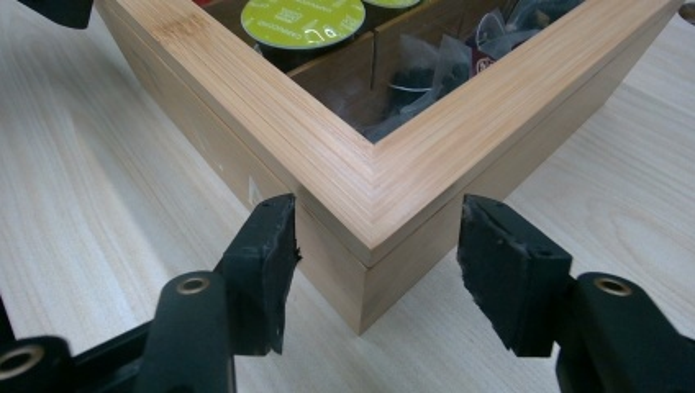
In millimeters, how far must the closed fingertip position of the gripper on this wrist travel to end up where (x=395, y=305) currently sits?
69

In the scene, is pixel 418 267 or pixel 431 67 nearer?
pixel 418 267

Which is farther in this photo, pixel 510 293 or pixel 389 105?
pixel 389 105

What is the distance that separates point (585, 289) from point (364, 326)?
3.97 inches

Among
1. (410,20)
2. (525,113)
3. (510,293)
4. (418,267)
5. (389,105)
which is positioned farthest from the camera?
(389,105)

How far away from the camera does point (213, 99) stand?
10.0 centimetres

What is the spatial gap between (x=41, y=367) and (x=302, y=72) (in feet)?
0.398

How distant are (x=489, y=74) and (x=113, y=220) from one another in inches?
7.64

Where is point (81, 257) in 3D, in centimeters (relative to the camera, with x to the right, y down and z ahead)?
(-13.3, 3.1, 17.7)

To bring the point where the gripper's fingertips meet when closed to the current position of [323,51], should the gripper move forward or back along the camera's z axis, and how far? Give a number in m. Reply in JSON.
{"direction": "forward", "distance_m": 0.033}

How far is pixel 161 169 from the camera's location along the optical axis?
0.686 ft

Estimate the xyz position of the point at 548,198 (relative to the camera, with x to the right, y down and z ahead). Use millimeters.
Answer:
(112, 2, 197)

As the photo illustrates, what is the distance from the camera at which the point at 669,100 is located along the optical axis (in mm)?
244

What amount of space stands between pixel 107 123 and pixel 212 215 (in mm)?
109

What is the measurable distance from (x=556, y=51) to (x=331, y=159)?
0.102 m

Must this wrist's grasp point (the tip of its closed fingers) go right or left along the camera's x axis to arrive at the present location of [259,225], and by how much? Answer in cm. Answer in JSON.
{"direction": "left", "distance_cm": 2.8}

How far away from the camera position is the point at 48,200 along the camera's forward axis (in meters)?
0.196

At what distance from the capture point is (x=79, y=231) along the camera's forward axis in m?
0.185

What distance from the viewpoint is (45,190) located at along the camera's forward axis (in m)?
0.200

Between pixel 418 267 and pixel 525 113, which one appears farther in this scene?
pixel 418 267

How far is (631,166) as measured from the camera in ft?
0.693

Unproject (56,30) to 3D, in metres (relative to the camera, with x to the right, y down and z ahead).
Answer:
(-0.240, -0.137, 0.292)

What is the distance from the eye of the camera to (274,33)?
0.144m

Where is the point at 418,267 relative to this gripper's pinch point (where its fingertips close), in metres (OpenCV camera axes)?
(0.020, 0.022, 0.028)

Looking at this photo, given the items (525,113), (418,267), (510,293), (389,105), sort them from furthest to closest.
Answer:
(389,105) > (418,267) > (525,113) > (510,293)

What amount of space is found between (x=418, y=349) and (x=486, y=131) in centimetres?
9.8

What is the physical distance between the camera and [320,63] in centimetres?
14.5
